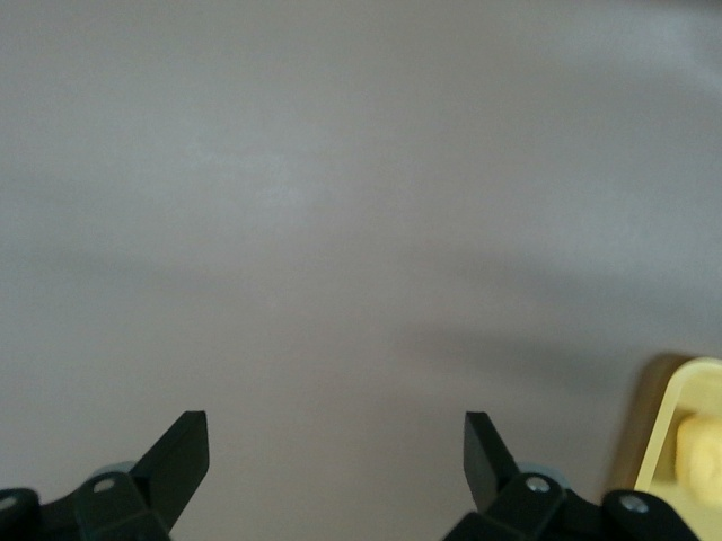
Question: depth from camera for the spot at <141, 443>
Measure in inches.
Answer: About 20.6 inches

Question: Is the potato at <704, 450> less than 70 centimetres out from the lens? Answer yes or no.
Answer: Yes

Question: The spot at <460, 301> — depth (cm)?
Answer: About 47.9 centimetres

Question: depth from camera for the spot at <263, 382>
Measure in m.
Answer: About 0.504 metres

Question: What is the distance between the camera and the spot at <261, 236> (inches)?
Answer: About 19.1 inches

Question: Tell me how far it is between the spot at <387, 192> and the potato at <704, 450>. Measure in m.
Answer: About 0.424 metres

